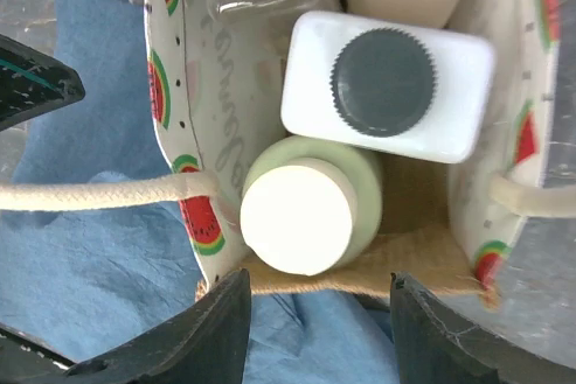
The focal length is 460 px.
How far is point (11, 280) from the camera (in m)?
0.356
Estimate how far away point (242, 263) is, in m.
0.237
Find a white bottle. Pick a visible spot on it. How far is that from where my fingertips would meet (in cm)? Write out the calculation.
Where the fingertips would meet: pixel (319, 286), depth ~ 14.9 cm
White bottle: pixel (373, 84), depth ~ 14.9 cm
Ahead = object depth - fingertip depth = 14.9 - 14.9 = 0.0 cm
Right of the fingertips ~ 1.8 cm
Down from the fingertips ~ -6.6 cm
Total distance = sqrt(ahead**2 + right**2 + down**2) = sqrt(0.0**2 + 1.8**2 + (-6.6)**2) = 6.8 cm
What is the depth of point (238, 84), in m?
0.261
